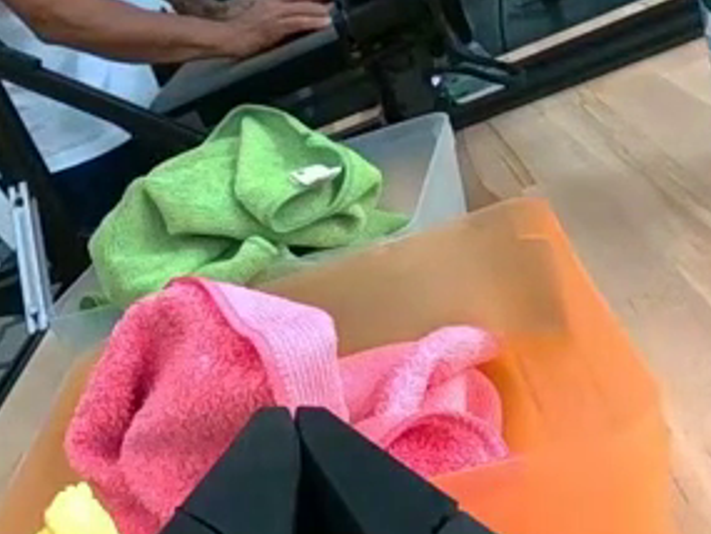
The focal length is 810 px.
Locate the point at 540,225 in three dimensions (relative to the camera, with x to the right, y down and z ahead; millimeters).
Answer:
(83, -18, 398)

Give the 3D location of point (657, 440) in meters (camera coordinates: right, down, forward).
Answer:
(0.086, 0.051, 0.250)

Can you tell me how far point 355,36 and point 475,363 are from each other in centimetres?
40.6

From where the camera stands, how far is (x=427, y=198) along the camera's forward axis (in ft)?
1.528

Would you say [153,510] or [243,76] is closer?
[153,510]

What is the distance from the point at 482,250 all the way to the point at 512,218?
22 millimetres

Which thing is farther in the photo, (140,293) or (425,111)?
(425,111)

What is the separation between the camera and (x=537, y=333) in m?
0.413

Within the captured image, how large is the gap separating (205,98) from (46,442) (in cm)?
85.6

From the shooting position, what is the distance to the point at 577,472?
0.806 feet

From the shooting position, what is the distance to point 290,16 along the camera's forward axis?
1067mm

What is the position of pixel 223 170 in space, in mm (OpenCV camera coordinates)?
(-80, -57, 483)

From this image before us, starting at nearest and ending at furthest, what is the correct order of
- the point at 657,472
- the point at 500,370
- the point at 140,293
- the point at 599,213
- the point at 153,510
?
the point at 153,510 → the point at 657,472 → the point at 500,370 → the point at 140,293 → the point at 599,213

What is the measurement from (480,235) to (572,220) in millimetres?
132

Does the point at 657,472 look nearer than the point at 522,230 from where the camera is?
Yes

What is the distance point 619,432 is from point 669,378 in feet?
0.436

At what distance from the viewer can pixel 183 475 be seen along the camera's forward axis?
8.54 inches

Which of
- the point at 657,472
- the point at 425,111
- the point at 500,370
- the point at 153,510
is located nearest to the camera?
the point at 153,510

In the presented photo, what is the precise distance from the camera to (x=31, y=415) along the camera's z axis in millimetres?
550

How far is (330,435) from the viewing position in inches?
3.76

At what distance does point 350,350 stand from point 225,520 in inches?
14.44

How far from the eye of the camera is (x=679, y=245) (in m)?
0.456

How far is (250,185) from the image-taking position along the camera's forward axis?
46.1 centimetres
